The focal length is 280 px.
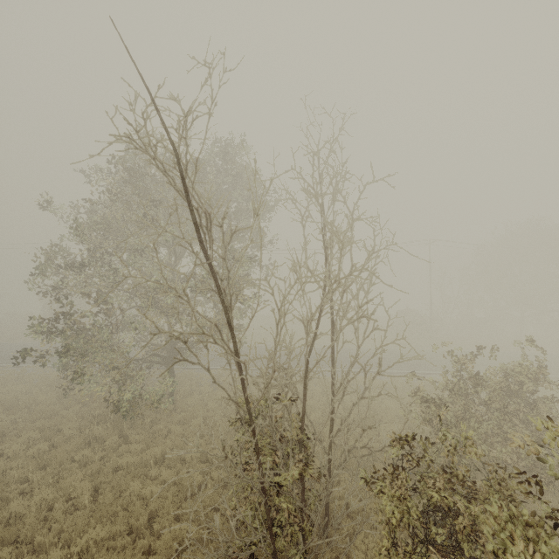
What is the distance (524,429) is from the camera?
9680mm

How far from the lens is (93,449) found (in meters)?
11.5

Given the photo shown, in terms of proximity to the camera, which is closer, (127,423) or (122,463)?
(122,463)

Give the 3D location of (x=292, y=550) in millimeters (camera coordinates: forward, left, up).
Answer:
(5809, -263, -5636)

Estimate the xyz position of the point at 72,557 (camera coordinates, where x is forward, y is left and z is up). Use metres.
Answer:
(6.79, 5.02, -6.76)

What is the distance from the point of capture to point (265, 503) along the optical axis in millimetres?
5426

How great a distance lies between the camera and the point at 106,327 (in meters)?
12.2

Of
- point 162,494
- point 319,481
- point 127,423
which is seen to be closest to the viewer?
point 319,481

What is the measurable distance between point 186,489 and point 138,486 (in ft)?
4.89

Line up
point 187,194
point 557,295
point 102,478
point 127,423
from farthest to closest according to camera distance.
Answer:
point 557,295 → point 127,423 → point 102,478 → point 187,194

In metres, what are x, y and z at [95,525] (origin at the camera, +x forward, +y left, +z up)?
(7.74, 5.09, -6.81)

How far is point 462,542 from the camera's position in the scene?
4305mm

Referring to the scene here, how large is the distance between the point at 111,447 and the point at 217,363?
11150 millimetres

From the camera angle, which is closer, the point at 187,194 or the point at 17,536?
the point at 187,194

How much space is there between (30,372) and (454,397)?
26494 millimetres

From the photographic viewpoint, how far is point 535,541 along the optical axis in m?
3.17

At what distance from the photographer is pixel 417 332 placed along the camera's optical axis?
3322 centimetres

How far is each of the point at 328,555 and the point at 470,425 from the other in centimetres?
640

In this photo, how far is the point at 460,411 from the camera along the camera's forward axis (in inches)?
386

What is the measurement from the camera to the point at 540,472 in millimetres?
8742

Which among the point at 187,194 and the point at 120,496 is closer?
the point at 187,194
